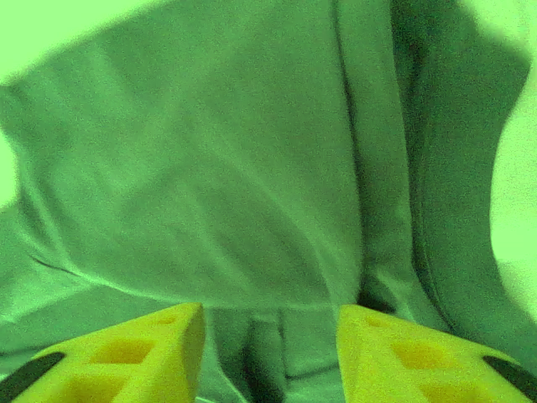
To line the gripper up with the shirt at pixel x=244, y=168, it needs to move 1.3 centimeters left.
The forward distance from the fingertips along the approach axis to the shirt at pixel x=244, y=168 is 8.2 centimeters.
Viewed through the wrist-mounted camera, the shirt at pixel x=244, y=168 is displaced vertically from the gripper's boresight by 1.5 centimeters up.
